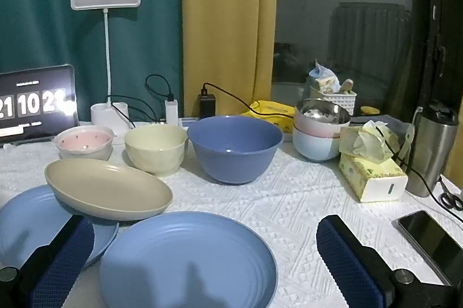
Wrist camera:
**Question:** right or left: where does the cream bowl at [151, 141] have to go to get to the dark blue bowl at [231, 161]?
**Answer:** Right

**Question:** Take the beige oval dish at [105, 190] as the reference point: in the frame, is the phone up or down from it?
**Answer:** Down

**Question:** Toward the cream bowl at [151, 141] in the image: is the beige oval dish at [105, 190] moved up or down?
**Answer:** Up

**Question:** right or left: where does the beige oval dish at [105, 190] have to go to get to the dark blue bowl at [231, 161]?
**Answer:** Right

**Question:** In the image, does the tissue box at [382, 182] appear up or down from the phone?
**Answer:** Up

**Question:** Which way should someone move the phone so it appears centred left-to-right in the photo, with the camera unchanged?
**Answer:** Left

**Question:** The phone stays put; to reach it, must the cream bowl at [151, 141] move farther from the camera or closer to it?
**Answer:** Closer

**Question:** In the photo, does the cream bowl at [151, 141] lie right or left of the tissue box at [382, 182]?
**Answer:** Left

